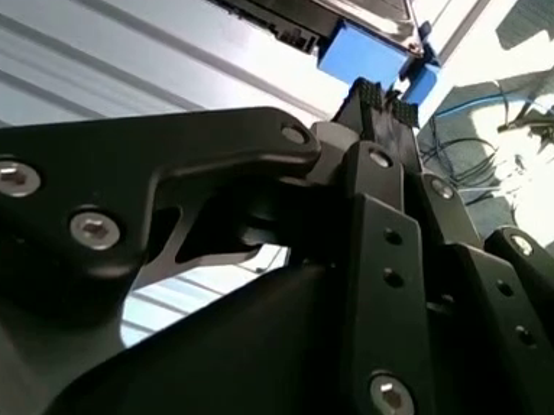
Q: how far is it the spot at <206, 356> to the spot at <292, 175>
Use centimeters.
A: 4.8
Q: Which sits closer to the camera, the spot at <206, 356> or the spot at <292, 175>, in this frame?
A: spot at <206, 356>
Q: Checking: how far is the spot at <149, 178> from the spot at <407, 339>, in centimeters?
A: 4.3
